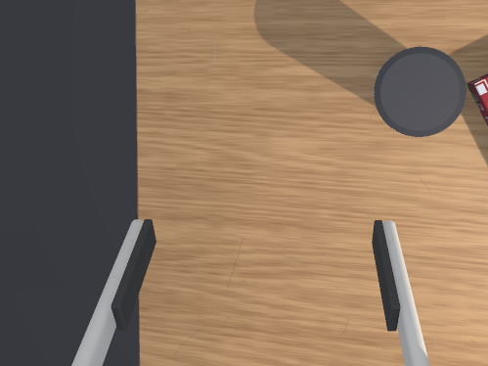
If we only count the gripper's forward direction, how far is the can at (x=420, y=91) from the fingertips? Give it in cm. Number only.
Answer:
14.3
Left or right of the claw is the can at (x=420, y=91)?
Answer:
right
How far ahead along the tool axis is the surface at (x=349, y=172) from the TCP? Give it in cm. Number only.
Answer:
23.8
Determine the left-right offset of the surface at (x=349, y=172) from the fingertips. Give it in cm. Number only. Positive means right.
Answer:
5.6
